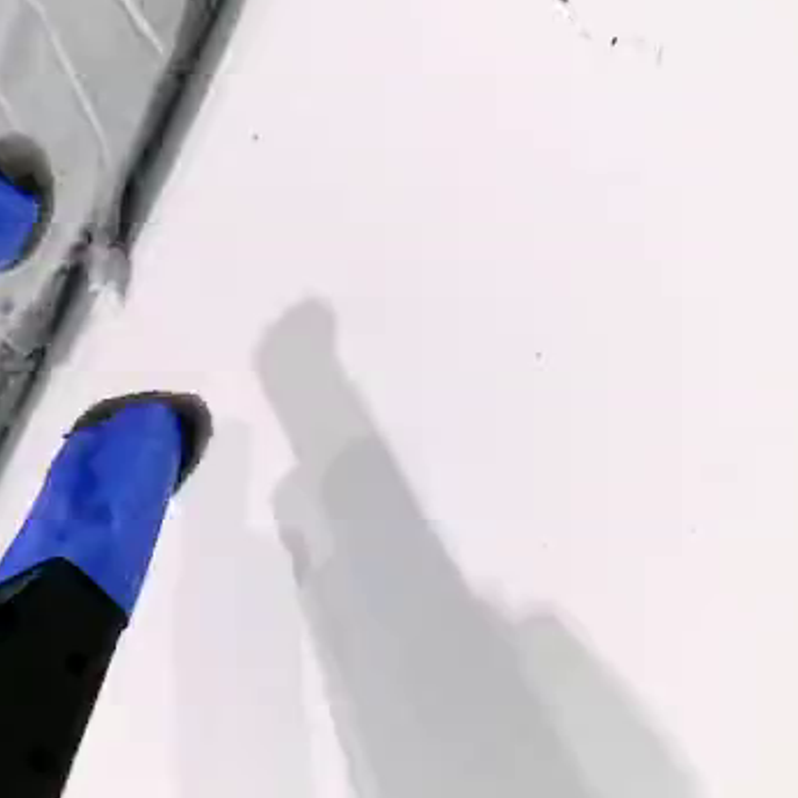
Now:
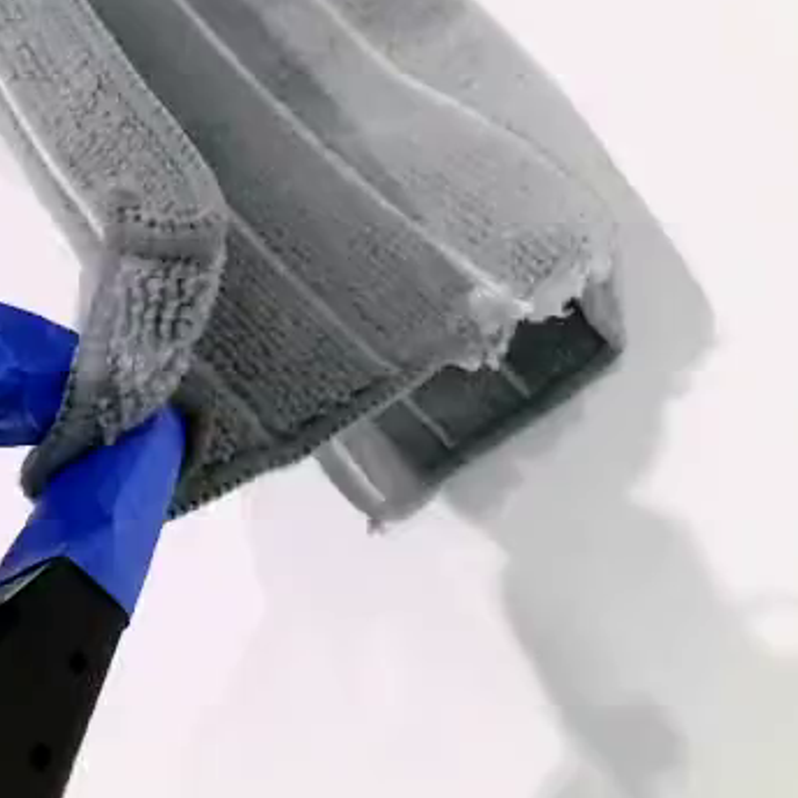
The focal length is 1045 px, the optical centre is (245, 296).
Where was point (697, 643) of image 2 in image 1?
hidden
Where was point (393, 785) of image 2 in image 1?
out of view
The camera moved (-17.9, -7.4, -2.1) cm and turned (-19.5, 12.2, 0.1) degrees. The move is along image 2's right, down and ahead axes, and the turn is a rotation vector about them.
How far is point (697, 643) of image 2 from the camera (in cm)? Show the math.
Match in image 1: hidden, so can't triangulate
Estimated depth ≈ 22.1 cm
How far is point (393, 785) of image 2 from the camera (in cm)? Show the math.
Match in image 1: out of view, so can't triangulate
Estimated depth ≈ 27.7 cm
